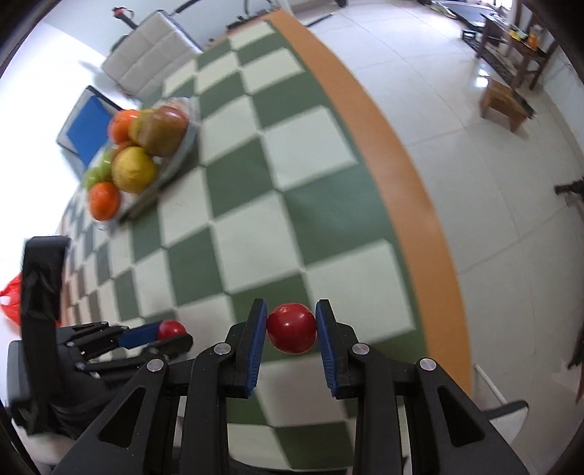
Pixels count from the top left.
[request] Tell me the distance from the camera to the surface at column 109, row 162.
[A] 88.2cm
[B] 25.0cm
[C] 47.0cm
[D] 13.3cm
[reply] B
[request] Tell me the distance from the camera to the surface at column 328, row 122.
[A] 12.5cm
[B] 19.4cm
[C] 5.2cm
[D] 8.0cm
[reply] B
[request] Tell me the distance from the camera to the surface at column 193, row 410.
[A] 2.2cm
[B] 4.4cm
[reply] B
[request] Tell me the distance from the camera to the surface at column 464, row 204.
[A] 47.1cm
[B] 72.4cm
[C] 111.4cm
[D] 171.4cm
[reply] B
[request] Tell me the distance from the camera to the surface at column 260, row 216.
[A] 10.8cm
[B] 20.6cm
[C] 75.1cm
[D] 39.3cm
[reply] B
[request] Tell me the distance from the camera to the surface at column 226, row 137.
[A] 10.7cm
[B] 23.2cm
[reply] B
